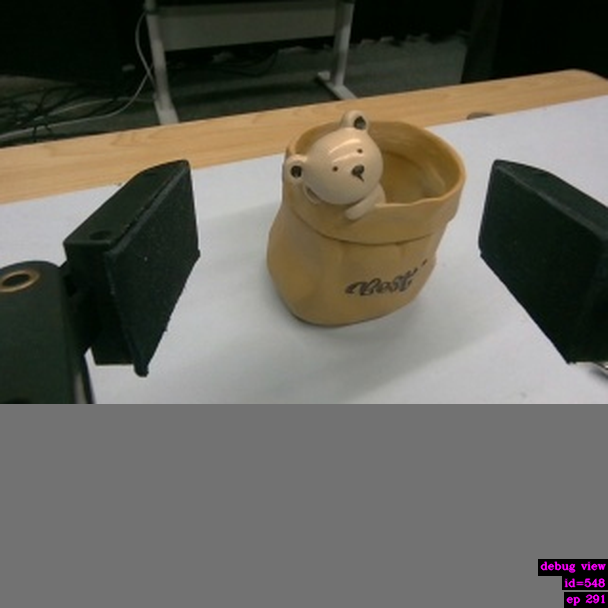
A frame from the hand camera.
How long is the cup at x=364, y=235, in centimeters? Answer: 10.0 centimetres.
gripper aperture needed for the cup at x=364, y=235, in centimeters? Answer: 7.1 centimetres.
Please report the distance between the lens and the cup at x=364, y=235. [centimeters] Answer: 16.2 centimetres.
